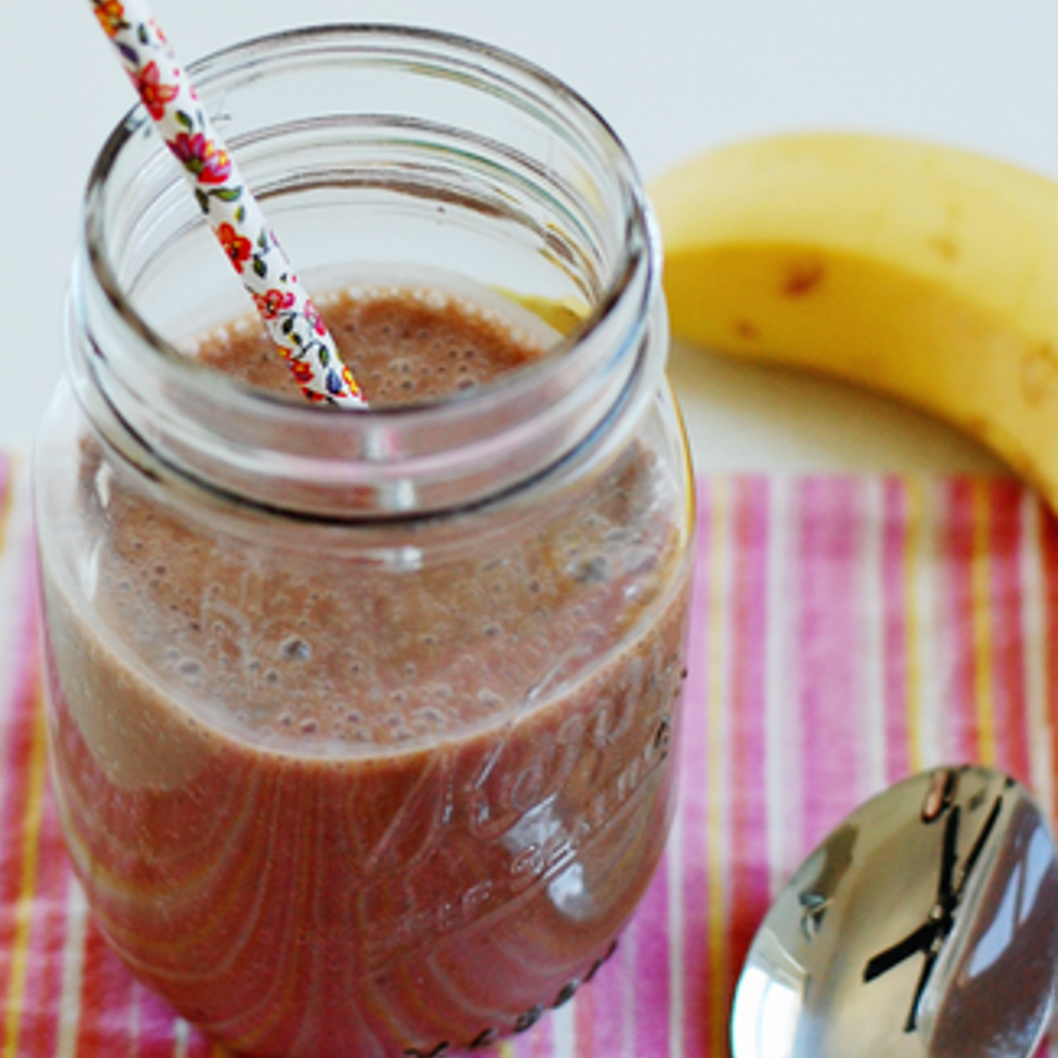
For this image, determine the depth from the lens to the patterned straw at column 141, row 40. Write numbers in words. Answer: Forty-two centimetres
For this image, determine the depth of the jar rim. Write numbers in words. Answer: Forty-two centimetres
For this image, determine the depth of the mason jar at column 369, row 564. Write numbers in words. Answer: Forty-four centimetres
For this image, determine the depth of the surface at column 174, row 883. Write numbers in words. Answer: Forty-eight centimetres
